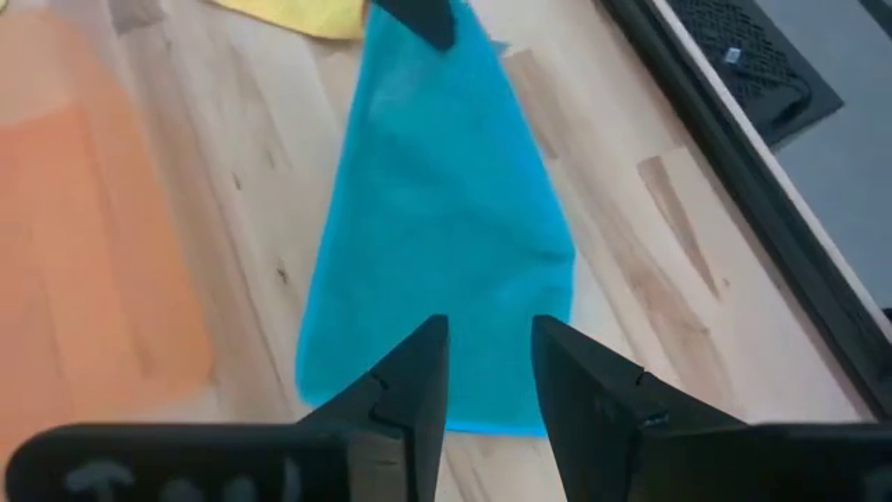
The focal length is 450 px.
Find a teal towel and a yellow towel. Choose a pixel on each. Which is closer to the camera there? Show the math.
Teal towel: at (448, 243), depth ≈ 28.9 cm
Yellow towel: at (332, 21), depth ≈ 33.2 cm
Depths: 28.9 < 33.2
Answer: teal towel
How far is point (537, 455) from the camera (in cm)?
26.8
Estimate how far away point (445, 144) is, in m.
0.296
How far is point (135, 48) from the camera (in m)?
0.344
